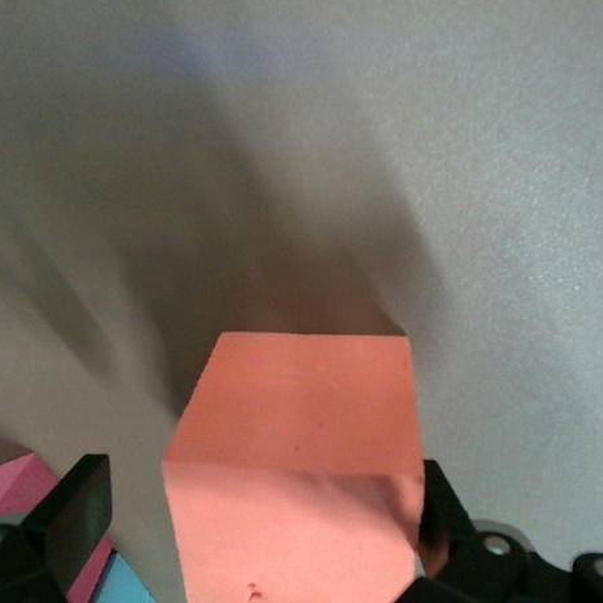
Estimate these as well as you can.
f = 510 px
To touch the pinkish-red block located at (x=9, y=488), the robot must shift its gripper 0.098 meters left, 0.015 meters down and 0.028 meters forward.
To touch the orange block located at (x=293, y=461), the robot must shift its gripper 0.011 meters right, 0.028 meters up and 0.046 meters back.
